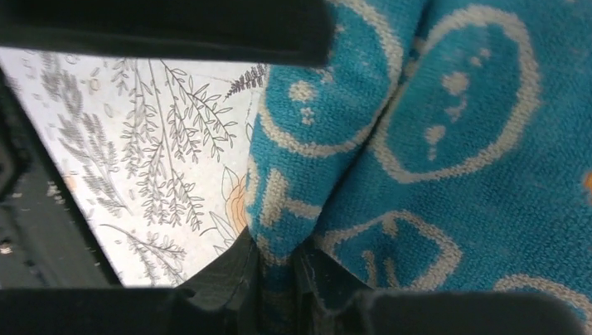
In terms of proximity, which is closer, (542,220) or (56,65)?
(542,220)

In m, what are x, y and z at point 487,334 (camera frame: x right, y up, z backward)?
(0.017, -0.015, -0.031)

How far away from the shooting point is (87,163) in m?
0.206

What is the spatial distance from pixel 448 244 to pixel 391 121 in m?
0.043

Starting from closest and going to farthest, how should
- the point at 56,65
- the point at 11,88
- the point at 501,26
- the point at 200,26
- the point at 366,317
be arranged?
the point at 366,317 → the point at 200,26 → the point at 501,26 → the point at 56,65 → the point at 11,88

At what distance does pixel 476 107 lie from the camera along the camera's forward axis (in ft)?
0.355

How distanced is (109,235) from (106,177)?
0.118 feet

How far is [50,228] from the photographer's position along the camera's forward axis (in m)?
0.228

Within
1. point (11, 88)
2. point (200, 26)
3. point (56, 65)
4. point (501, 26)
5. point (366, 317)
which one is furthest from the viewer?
point (11, 88)

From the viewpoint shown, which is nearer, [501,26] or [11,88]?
[501,26]

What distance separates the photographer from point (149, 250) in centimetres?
19.5

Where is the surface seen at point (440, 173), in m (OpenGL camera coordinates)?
(0.045, -0.002, -0.114)

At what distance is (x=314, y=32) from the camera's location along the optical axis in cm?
9.4

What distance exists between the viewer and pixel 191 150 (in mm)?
173

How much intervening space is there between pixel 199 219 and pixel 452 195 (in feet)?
0.386

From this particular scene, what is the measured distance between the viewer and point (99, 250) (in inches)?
8.41

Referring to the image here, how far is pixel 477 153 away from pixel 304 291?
69 millimetres

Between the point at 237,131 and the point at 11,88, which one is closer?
the point at 237,131

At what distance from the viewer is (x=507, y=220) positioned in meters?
0.109

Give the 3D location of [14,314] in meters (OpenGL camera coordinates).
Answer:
(-0.026, -0.013, -0.031)

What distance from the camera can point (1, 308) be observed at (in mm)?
31

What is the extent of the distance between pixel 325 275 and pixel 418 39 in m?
0.076

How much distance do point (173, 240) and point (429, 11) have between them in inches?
6.10
